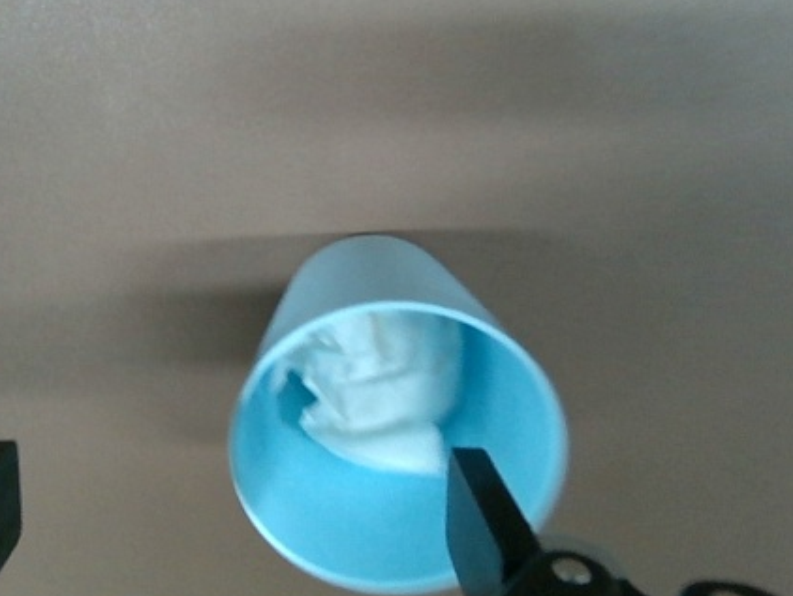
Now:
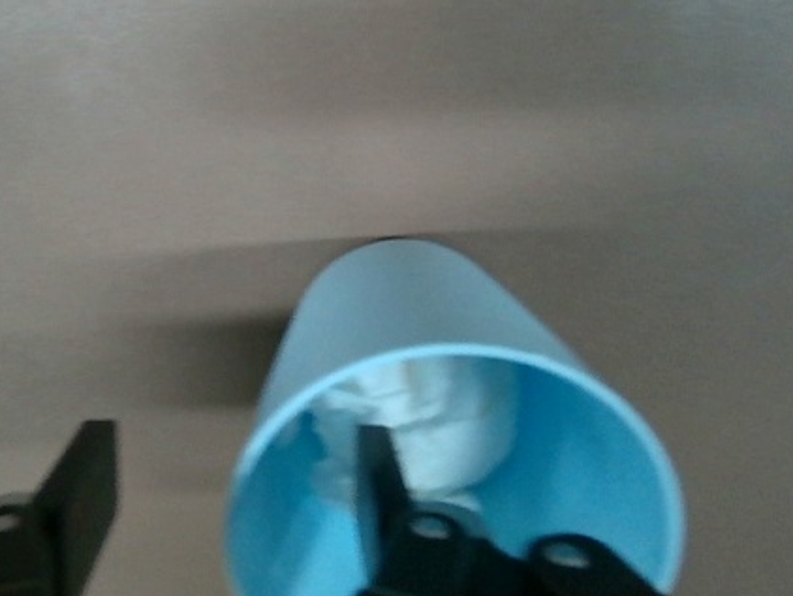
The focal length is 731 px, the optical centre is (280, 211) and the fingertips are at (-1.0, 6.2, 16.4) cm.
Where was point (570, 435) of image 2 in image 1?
[497, 387]
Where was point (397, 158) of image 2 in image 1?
[374, 167]
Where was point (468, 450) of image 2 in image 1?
[426, 397]
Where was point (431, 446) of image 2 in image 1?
[397, 393]
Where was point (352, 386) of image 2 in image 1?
[330, 347]
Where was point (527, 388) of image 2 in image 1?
[469, 350]
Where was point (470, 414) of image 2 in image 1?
[427, 369]
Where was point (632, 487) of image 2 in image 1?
[540, 424]
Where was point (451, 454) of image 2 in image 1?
[413, 399]
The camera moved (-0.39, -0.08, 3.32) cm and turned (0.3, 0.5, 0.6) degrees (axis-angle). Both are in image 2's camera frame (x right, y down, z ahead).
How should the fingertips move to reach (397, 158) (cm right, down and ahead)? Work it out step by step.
Match in image 1: (374, 167)
Lens distortion: small
Corrected for the turn = (374, 167) rotated by (-0.3, -0.5, -0.6) degrees = (367, 170)
Shift in x = 367 - 397 = -30 px
Pixels from centre = 367 - 280 = 87 px
Depth = (focal length * move right - pixels from centre * move ahead) / shift = (731 * (-0.39) - 87 * 3.32) / (-30) = (-285.09 - 288.84) / (-30) = -573.93 / (-30) = 19.1 cm
Right of the camera = (x - centre x) * depth / focal length = (397 - 280) * 19.1 / 731 = 3.1 cm
Down from the camera = (y - centre y) * depth / focal length = (158 - 211) * 19.1 / 731 = -1.4 cm
From the fingertips = (right, down, depth) - fingertips = (3.1, -1.4, 19.1) - (-1.0, 6.2, 16.4) = (4.1, -7.6, 2.7) cm
Between the fingers? no
